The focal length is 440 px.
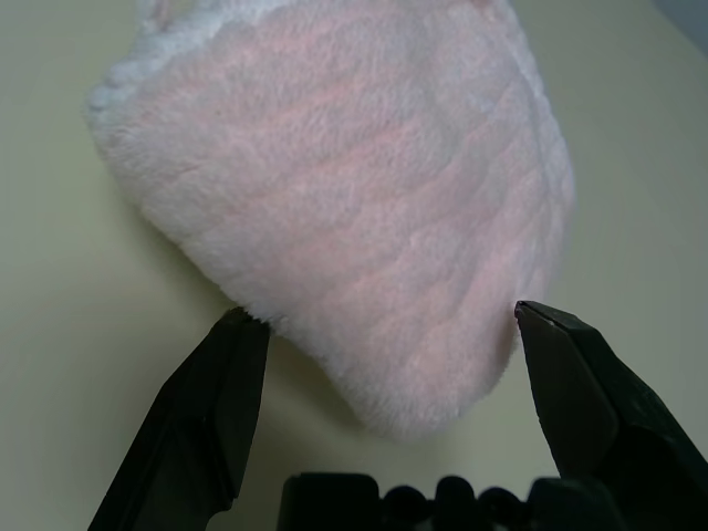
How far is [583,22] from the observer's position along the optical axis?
50.9 centimetres

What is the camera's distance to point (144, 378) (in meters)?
0.135

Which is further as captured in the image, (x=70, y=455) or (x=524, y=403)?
(x=524, y=403)

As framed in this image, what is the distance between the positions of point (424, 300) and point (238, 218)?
0.050 m

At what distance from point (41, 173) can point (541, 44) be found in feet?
1.422

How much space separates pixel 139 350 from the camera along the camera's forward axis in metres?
0.138

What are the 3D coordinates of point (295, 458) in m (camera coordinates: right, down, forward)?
(-0.020, 0.064, 0.146)

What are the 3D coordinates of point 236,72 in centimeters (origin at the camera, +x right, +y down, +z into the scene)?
(-2.5, -4.2, 9.2)

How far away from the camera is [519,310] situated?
4.67 inches

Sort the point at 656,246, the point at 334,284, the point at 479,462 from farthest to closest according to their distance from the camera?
1. the point at 656,246
2. the point at 479,462
3. the point at 334,284

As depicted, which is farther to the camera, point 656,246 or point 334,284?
point 656,246

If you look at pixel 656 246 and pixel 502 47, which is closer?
pixel 502 47

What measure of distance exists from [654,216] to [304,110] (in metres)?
0.371

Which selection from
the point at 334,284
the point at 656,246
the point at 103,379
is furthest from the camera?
the point at 656,246

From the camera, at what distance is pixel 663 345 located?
27.8cm

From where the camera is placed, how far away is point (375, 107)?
0.104m

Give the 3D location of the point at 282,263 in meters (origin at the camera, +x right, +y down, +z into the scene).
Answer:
(-0.016, -0.001, 0.098)

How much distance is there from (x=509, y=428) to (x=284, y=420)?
10.3cm

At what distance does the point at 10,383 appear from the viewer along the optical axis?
0.120 m

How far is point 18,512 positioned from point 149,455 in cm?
7.5

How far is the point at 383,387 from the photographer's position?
0.107m

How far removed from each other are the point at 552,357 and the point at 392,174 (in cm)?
5.7

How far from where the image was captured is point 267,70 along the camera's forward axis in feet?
0.307
